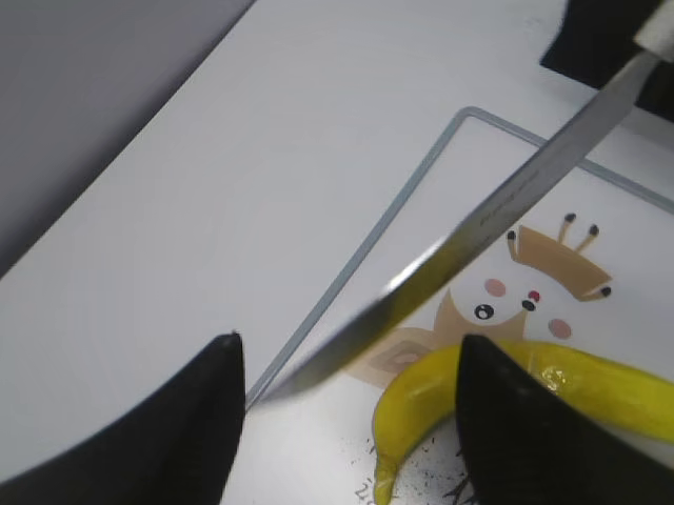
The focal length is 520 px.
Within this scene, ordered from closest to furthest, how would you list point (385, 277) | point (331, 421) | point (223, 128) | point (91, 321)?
point (331, 421) < point (385, 277) < point (91, 321) < point (223, 128)

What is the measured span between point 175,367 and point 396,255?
0.552 ft

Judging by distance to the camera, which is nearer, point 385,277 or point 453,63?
point 385,277

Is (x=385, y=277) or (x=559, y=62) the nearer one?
(x=385, y=277)

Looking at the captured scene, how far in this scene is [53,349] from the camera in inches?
14.69

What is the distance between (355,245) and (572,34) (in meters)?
0.212

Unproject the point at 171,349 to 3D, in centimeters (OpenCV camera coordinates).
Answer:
(-11.6, 7.7, 35.7)

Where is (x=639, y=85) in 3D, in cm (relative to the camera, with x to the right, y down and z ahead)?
(19.1, -9.7, 33.3)

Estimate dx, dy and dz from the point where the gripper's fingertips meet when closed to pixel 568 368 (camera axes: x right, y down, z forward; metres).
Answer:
(0.120, 0.038, 0.159)

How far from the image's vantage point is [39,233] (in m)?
0.418

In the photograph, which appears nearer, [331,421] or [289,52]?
[331,421]

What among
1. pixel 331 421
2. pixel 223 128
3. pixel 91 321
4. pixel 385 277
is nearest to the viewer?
pixel 331 421

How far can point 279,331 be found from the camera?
34.6 centimetres

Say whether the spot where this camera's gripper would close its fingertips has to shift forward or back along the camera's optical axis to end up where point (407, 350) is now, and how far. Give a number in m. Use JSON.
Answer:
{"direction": "forward", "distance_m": 0.205}

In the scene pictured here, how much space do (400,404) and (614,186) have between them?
19.8 centimetres

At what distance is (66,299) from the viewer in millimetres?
385

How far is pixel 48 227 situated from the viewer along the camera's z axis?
0.417 meters

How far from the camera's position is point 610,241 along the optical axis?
0.326m

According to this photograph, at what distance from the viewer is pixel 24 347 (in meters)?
0.378

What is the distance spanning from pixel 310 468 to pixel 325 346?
7.2cm

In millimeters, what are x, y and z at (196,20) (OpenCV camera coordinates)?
(-116, -176, 421)

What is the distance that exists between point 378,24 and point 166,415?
39.2 centimetres

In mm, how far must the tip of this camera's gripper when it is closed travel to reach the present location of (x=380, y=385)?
211

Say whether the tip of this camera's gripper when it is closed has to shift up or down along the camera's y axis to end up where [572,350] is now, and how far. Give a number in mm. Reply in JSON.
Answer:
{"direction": "down", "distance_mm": 30}

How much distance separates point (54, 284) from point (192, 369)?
1.140 ft

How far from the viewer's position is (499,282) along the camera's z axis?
1.080 ft

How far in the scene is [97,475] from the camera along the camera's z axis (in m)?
0.066
